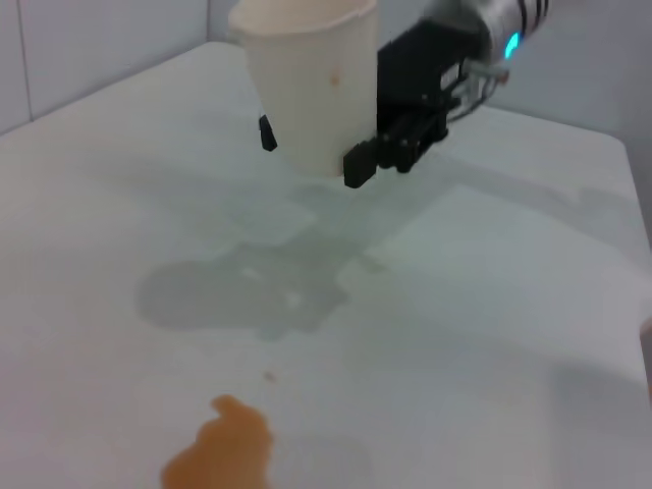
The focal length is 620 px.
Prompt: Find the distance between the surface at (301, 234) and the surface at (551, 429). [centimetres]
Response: 23.8

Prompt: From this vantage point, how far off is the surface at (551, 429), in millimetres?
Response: 370

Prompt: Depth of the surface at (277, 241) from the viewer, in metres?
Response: 0.495

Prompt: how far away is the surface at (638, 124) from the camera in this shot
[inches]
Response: 32.0

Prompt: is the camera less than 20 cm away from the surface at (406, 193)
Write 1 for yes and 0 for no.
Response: 0

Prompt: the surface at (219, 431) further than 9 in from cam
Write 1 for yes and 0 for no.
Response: 1

